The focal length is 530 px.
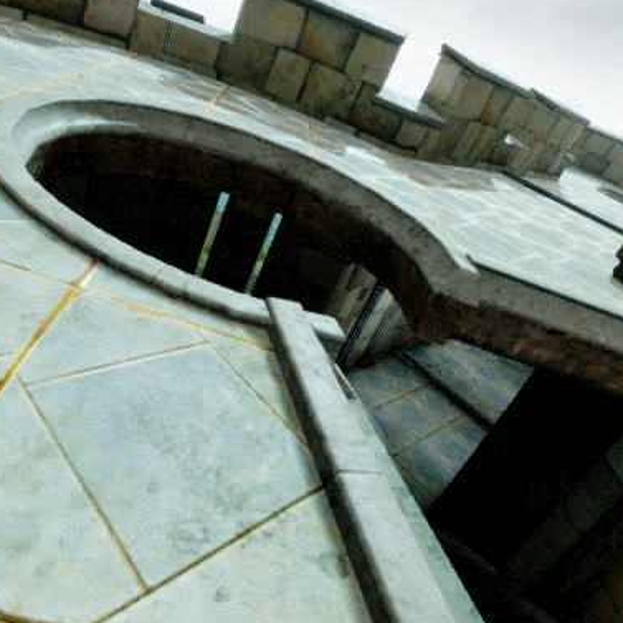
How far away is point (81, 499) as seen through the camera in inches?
52.1

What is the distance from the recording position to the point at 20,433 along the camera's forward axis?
4.59 ft

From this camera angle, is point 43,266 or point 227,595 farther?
point 43,266

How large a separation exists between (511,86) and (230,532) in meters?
8.82

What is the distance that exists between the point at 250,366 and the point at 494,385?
39.1 feet

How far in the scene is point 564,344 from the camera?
453 cm

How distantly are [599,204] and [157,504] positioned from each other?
13.1 m

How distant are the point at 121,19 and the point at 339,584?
7.20 m

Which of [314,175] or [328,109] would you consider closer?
[314,175]

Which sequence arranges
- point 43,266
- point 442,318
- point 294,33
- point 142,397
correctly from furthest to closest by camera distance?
point 294,33 → point 442,318 → point 43,266 → point 142,397

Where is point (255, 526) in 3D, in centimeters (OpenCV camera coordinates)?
(-16, 59, 148)

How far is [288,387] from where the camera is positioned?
6.71 feet

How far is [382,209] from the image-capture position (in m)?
5.02

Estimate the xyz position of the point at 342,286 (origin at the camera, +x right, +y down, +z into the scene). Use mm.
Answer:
(491, -433, 8857)

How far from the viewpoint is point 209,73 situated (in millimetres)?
7255

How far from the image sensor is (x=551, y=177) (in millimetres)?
12614

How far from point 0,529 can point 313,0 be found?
7385 mm

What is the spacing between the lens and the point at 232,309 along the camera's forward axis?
2.25 meters

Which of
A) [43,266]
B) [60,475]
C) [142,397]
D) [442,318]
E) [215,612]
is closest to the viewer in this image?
[215,612]

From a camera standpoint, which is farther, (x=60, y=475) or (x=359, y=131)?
(x=359, y=131)

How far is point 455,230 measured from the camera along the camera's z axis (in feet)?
17.0

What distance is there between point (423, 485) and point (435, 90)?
20.4 feet

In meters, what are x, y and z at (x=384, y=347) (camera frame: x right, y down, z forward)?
(1.54, 0.76, 11.74)
